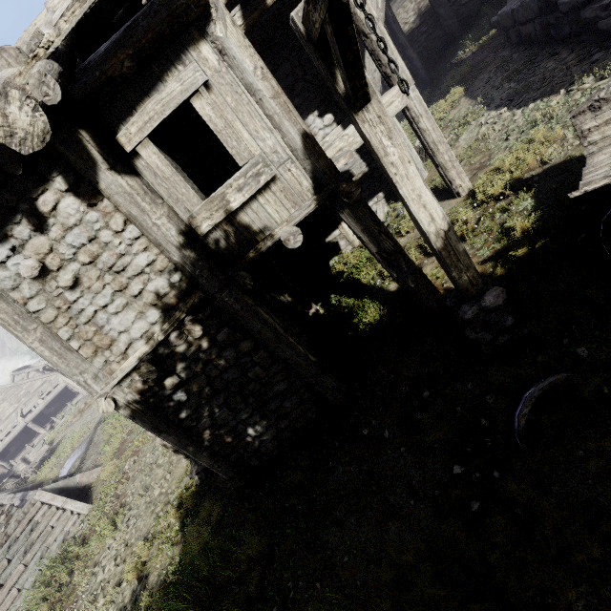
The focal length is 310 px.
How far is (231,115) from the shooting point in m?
3.89

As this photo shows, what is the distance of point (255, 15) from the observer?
210 inches

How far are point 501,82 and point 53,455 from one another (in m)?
31.9

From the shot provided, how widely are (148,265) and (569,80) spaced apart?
9434 mm

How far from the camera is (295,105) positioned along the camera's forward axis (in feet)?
25.9

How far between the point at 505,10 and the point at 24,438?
43381 mm

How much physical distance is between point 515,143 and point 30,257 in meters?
8.87

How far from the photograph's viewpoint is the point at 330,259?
381 inches

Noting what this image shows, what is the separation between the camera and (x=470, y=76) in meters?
10.8

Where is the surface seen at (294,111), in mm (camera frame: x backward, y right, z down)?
(-3979, -143, -2530)

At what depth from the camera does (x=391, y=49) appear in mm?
5805

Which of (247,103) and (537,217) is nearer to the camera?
(247,103)

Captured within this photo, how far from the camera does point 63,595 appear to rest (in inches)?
343

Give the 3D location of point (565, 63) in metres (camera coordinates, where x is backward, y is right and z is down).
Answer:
(-7.17, 6.10, -5.68)

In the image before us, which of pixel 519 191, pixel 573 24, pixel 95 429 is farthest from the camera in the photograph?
pixel 95 429

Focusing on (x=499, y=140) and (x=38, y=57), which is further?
(x=499, y=140)

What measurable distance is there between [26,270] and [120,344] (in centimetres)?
155

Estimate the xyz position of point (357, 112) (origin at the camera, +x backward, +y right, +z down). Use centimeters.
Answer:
(-290, 49, -183)

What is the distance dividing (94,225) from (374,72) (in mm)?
7733

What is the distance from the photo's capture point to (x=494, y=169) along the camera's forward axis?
646cm

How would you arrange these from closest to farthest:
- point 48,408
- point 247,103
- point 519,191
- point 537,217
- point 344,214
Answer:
point 247,103, point 344,214, point 537,217, point 519,191, point 48,408

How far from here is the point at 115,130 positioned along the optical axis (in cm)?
387

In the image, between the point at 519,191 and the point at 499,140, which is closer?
the point at 519,191
